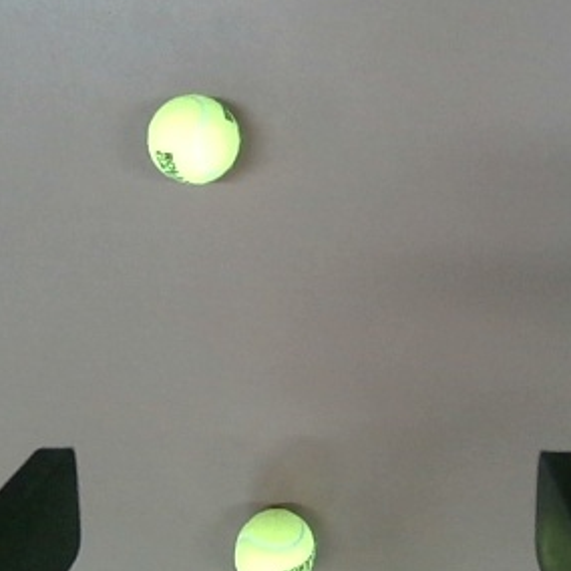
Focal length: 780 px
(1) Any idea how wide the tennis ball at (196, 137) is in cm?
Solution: Close to 6.8 centimeters.
